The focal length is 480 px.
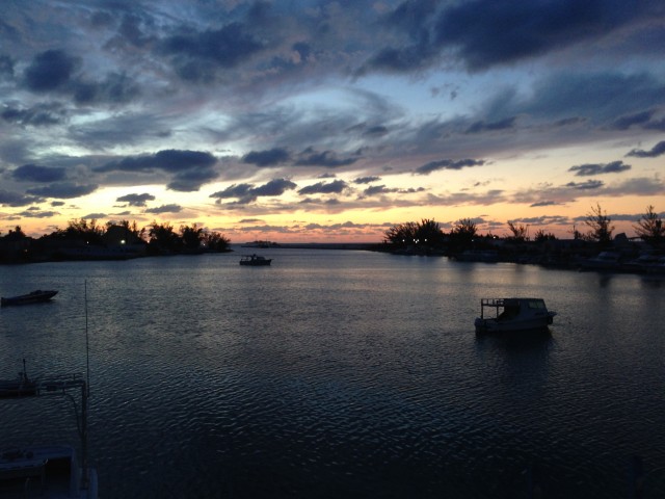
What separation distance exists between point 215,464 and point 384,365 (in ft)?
62.4

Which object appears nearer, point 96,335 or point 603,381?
point 603,381

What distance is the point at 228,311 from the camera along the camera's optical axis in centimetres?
6894

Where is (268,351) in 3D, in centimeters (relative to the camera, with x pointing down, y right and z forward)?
(901, -563, 4247)

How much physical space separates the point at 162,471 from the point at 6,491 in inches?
265

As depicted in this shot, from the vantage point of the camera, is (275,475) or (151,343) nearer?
(275,475)

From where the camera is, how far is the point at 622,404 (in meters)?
28.2

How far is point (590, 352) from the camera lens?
1662 inches

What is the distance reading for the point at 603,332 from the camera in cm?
5228

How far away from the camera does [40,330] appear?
176 feet

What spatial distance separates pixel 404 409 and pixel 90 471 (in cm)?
1658

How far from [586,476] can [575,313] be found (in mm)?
51863

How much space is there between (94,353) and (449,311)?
45.7 metres

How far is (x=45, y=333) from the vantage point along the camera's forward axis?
51625mm

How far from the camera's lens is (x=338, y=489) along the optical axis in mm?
18859

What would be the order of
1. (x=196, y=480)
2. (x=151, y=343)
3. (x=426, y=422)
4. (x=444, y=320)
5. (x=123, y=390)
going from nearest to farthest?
(x=196, y=480) → (x=426, y=422) → (x=123, y=390) → (x=151, y=343) → (x=444, y=320)

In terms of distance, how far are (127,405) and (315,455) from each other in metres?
12.8

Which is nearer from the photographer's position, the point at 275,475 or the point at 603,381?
the point at 275,475

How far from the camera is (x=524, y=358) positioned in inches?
1601

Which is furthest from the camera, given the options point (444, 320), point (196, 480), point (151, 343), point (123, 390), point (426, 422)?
point (444, 320)

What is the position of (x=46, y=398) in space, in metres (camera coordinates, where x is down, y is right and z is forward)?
(8.93, -17.14, 28.88)

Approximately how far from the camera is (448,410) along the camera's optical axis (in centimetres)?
2741

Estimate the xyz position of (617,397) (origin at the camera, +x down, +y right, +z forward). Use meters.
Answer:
(9.06, 17.45, 29.50)
